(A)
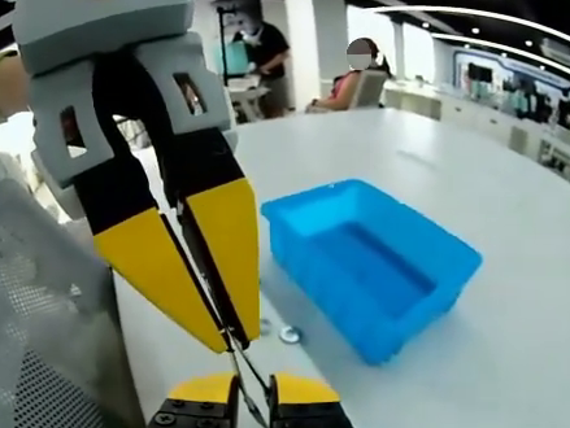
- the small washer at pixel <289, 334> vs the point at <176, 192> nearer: the point at <176, 192>
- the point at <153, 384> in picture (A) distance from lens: 146 millimeters
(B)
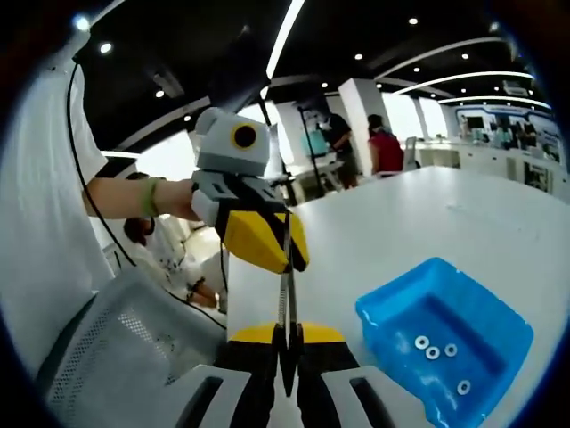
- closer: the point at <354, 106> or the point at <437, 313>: the point at <437, 313>
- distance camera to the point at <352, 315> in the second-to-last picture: 165 millimeters
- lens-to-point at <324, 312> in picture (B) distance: 227 millimeters
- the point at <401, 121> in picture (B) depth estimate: 3287 millimeters
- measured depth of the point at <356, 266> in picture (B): 293 millimeters
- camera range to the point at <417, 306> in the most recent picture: 171 millimeters
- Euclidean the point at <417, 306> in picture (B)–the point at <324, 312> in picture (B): 121 millimeters
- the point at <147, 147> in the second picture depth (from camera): 3174 millimeters
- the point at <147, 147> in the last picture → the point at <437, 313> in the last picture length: 5002 millimeters
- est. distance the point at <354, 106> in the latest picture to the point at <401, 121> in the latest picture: 1294 millimeters
